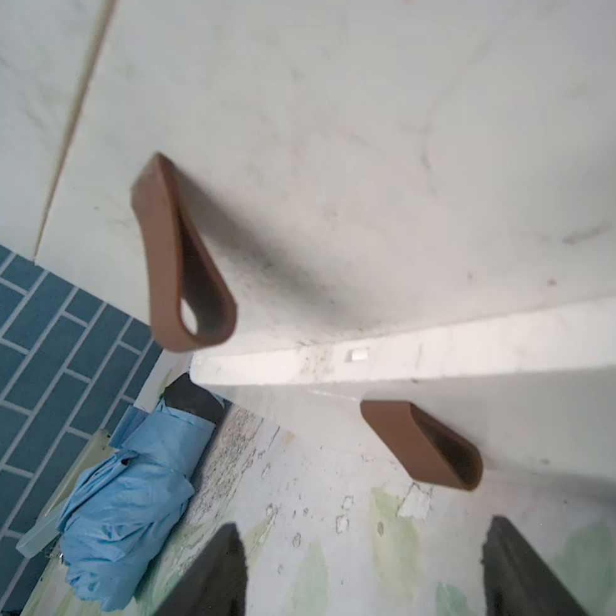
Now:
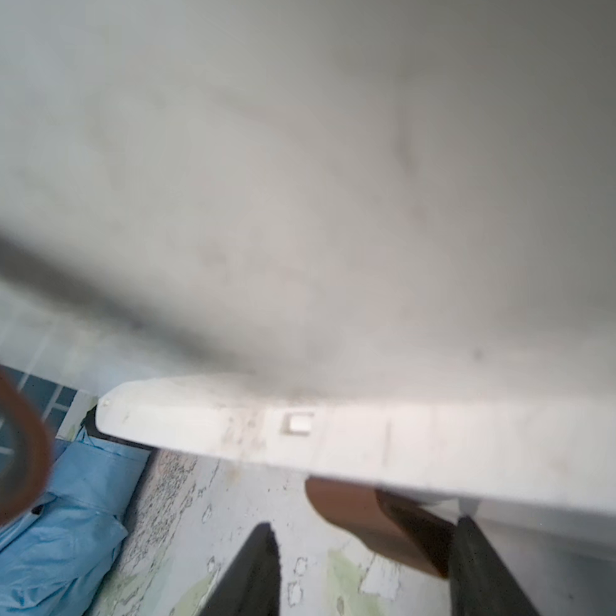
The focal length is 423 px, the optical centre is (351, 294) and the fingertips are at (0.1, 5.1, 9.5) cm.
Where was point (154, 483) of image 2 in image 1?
[218, 452]
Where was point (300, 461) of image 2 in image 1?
[359, 376]
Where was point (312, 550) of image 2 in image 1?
[357, 490]
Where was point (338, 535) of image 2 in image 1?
[380, 474]
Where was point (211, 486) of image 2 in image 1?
[269, 449]
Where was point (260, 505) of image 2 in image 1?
[313, 460]
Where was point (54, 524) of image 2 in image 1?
[137, 476]
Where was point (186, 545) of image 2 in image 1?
[247, 496]
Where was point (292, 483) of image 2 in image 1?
[341, 440]
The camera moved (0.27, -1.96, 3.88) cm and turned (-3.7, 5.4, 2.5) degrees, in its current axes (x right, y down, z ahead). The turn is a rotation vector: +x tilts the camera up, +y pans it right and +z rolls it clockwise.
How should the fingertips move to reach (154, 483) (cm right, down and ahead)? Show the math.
Match in image 1: (218, 452)
Lens distortion: small
With the camera's turn undone = (218, 452) rotated by (3.7, -5.4, -2.5) degrees = (183, 433)
Disparity in y = 433 - 483 = -50 px
Pixels from centre = 433 - 294 = 139 px
Depth = (focal length * move down - pixels from centre * move ahead) / disparity = (423 * (-1.96) - 139 * 3.88) / (-50) = (-829.08 - 539.32) / (-50) = -1368.4 / (-50) = 27.4 cm
Right of the camera ~ -12.8 cm
Down from the camera ~ 11.4 cm
From the fingertips = (right, down, depth) - fingertips = (-12.8, 11.4, 27.4) - (0.1, 5.1, 9.5) = (-12.9, 6.3, 17.9) cm
Between the fingers? no
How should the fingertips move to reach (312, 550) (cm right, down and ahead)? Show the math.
Match in image 1: (357, 490)
Lens distortion: small
With the camera's turn undone = (357, 490) rotated by (3.7, -5.4, -2.5) degrees = (325, 459)
Disparity in y = 459 - 550 = -91 px
Pixels from centre = 459 - 294 = 165 px
Depth = (focal length * move down - pixels from centre * move ahead) / disparity = (423 * (-1.96) - 165 * 3.88) / (-91) = (-829.08 - 640.2) / (-91) = -1469.28 / (-91) = 16.1 cm
Right of the camera ~ -1.5 cm
Down from the camera ~ 9.0 cm
From the fingertips = (right, down, depth) - fingertips = (-1.5, 9.0, 16.1) - (0.1, 5.1, 9.5) = (-1.6, 3.9, 6.6) cm
Between the fingers? no
